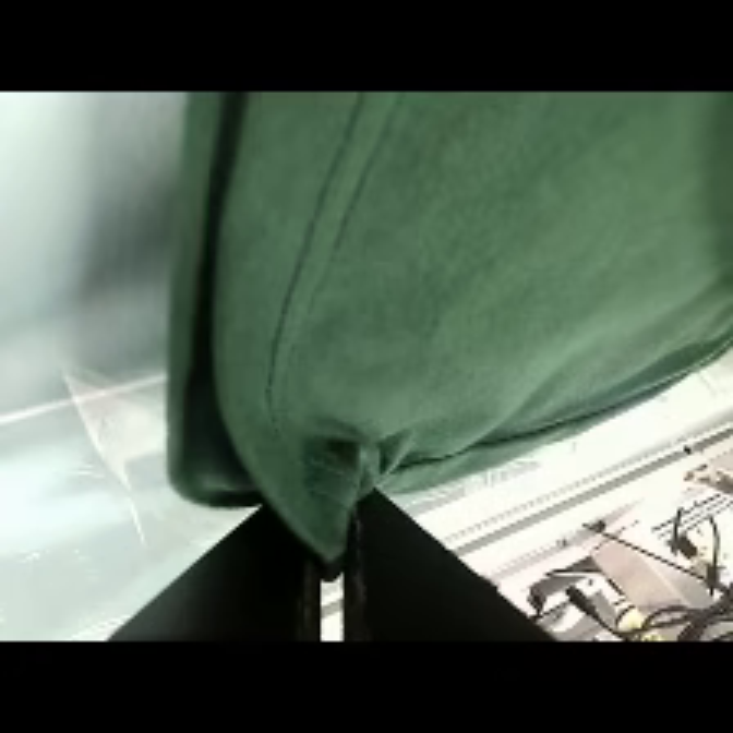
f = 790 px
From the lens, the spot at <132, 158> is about 3 in away.
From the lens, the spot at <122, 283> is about 4 in away.
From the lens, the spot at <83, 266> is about 4 in away.
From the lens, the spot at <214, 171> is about 3 in away.
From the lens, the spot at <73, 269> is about 4 in away.
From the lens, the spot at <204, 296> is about 4 in away.
